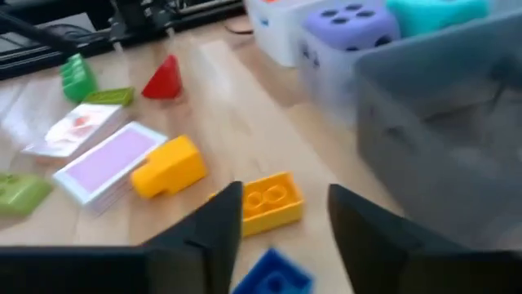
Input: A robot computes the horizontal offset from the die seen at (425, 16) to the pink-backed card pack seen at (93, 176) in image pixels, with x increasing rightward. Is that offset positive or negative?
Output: negative
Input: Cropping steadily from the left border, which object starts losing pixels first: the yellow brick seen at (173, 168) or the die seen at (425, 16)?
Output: the yellow brick
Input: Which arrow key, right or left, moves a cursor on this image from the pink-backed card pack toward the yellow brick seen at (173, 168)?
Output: right
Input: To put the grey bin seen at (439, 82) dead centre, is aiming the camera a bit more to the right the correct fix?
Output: yes
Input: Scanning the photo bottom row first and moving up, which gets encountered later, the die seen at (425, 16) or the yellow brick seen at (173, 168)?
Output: the die
